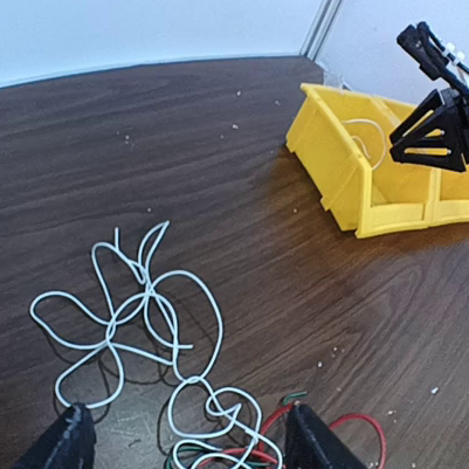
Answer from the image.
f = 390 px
the yellow bin near (371, 209) forward offset from the jaw tips along the gripper's axis ... 258 millimetres
gripper lateral delta to the yellow bin near (371, 209) ... right 173 millimetres
